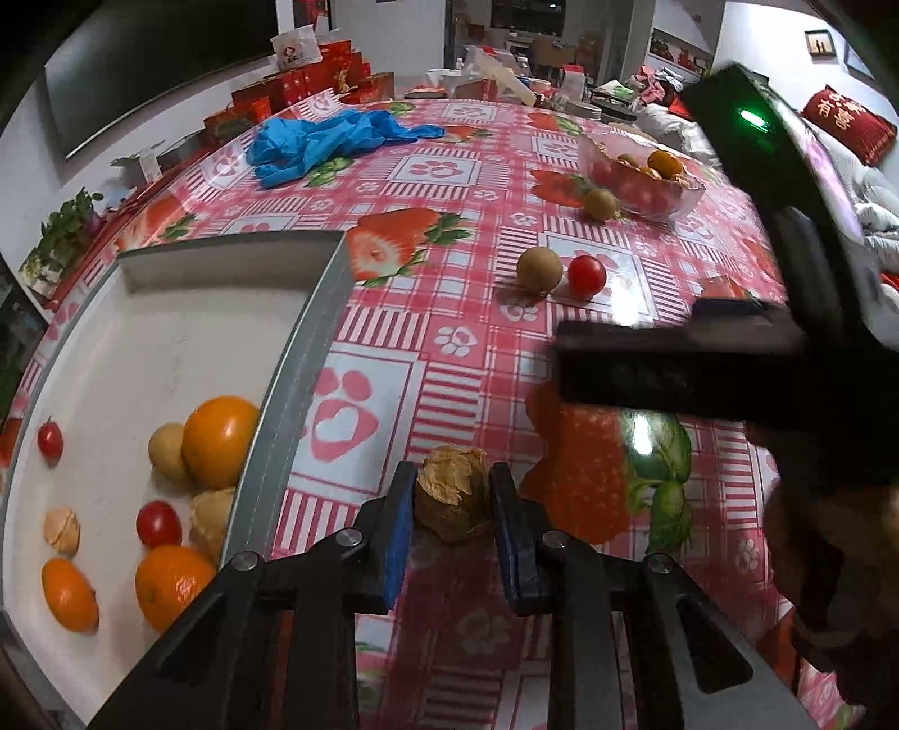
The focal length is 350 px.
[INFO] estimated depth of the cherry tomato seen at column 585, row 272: 17.2 cm.
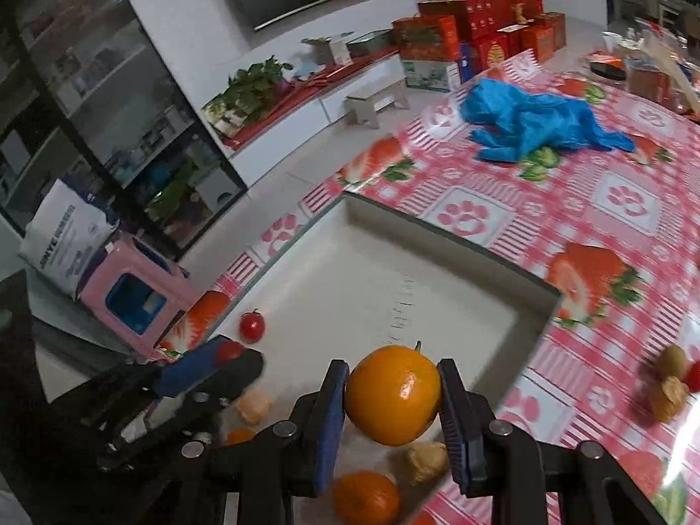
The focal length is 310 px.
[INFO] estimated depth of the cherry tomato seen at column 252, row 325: 24.2 cm.
